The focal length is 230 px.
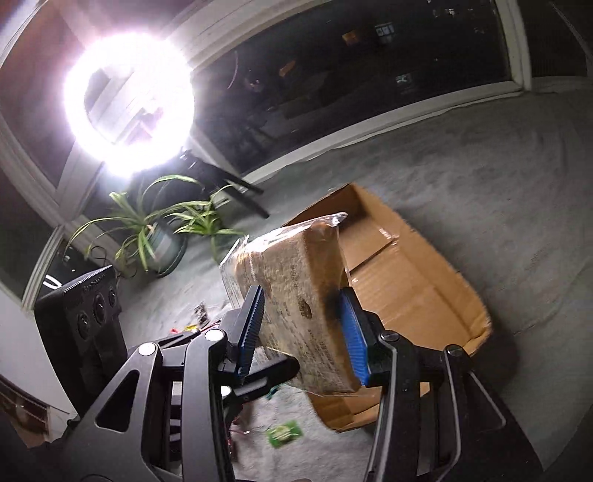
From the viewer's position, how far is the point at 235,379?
0.067 m

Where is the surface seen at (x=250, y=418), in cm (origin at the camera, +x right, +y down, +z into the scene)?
(-6.1, 24.3, 22.6)

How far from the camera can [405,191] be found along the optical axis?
32.6cm

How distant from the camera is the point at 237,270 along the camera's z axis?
6.48 inches

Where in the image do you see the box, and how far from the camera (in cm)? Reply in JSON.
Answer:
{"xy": [408, 282], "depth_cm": 24.3}

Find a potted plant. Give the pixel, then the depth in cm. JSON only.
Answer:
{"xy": [163, 230], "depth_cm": 51.4}

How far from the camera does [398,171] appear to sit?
0.356 m

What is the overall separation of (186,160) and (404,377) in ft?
1.416

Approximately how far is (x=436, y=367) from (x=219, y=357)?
0.263 feet

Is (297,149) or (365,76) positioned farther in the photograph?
(297,149)

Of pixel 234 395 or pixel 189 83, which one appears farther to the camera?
pixel 189 83

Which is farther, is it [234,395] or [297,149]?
[297,149]

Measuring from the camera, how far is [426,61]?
33.7 cm

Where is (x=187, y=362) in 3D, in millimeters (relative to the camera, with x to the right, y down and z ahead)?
(-37, 43, 62)

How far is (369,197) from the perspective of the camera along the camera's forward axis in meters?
0.280

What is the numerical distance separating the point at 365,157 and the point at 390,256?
0.233 metres

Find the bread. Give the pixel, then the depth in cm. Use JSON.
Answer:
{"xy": [293, 274], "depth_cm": 13.1}

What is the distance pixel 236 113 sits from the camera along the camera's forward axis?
0.451 metres

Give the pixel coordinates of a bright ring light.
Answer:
[130,96]

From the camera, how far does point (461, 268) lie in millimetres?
216

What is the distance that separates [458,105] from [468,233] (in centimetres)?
37.1
